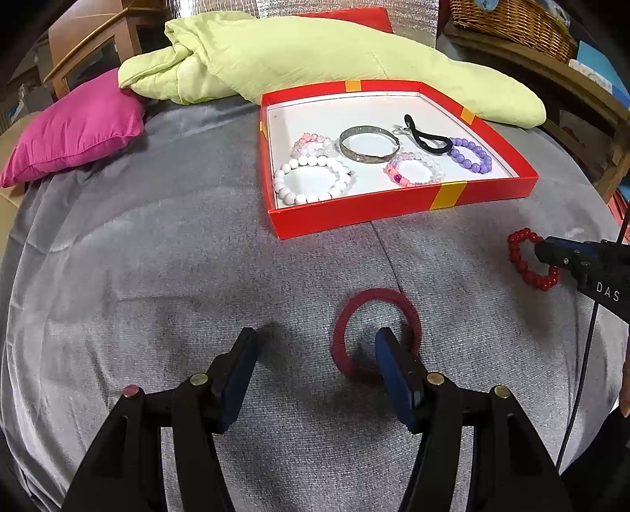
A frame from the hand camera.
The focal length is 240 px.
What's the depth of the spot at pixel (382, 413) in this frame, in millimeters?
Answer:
101
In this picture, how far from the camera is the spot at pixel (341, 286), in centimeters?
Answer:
14.2
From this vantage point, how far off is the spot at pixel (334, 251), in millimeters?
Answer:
159
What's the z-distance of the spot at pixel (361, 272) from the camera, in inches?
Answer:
5.8
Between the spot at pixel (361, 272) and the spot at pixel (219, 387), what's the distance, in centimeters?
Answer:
10.6
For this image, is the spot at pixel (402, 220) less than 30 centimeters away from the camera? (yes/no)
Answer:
yes
